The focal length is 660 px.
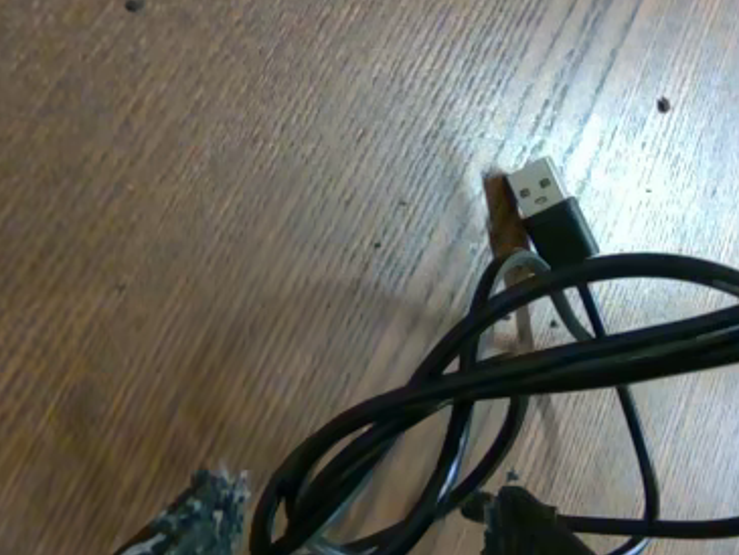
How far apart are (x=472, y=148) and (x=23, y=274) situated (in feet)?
0.36

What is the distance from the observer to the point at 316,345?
0.488 ft

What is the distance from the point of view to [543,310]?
0.18 m

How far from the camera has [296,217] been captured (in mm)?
149

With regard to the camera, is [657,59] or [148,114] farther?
[657,59]

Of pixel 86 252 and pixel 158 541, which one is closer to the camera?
pixel 158 541

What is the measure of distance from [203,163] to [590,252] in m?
0.10

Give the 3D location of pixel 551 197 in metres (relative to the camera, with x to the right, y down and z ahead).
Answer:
(0.048, -0.021, 0.172)

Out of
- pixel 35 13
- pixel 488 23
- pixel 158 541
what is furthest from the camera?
pixel 488 23

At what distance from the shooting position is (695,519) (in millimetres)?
201

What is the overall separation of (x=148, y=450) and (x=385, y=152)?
0.281ft

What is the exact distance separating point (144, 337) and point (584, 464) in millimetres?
123

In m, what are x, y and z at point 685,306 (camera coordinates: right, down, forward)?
(0.099, 0.009, 0.205)

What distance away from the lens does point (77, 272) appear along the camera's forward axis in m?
0.13

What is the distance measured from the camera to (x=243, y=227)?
143 mm

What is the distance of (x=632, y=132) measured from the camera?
0.20 metres

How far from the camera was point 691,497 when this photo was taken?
0.20 metres

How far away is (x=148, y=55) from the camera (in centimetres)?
13.6

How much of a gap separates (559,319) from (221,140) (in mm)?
102

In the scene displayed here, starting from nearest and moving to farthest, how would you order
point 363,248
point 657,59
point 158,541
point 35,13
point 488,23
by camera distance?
point 158,541, point 35,13, point 363,248, point 488,23, point 657,59

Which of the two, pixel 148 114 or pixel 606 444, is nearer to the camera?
pixel 148 114

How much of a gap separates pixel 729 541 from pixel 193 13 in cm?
21.9

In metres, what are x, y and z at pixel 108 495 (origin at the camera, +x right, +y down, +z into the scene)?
(-0.051, 0.042, 0.127)
